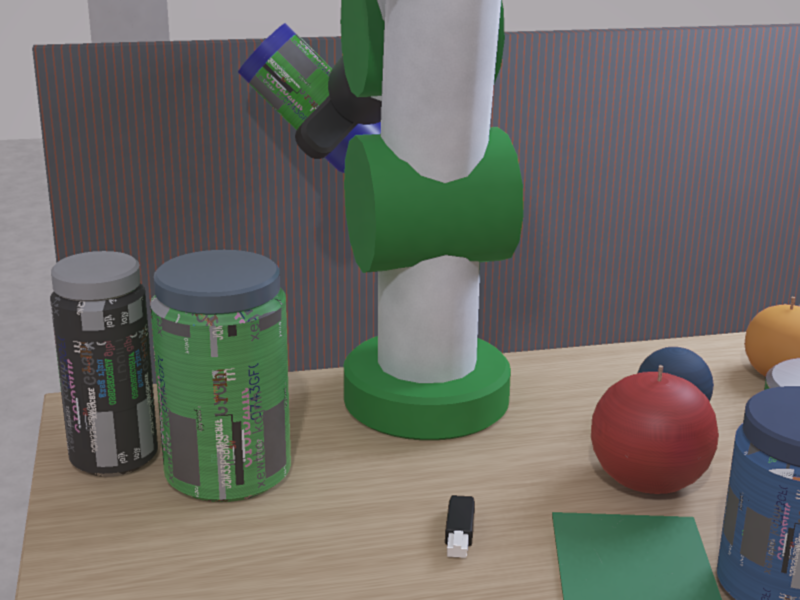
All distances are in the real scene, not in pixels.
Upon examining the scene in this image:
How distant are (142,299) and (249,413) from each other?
10.5cm

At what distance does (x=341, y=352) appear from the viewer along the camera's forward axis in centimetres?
129.9

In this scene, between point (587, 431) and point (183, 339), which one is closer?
point (183, 339)

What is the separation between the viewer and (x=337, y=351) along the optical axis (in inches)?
51.08

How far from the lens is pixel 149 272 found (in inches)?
47.79

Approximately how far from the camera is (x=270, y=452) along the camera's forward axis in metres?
0.741

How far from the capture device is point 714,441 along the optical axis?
2.410 ft

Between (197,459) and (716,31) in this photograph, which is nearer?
(197,459)

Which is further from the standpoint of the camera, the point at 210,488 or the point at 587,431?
the point at 587,431

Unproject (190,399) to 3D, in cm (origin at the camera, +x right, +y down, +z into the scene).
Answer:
(-13.1, 6.2, 71.2)

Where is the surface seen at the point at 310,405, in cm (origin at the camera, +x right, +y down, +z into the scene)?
(-6.8, 8.1, 87.1)

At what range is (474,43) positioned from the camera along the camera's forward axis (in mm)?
726

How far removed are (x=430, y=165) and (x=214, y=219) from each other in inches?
19.49

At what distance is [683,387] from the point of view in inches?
29.12

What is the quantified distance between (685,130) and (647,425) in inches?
25.60

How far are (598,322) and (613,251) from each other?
9.0 centimetres

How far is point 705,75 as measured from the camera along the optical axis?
1.267 metres
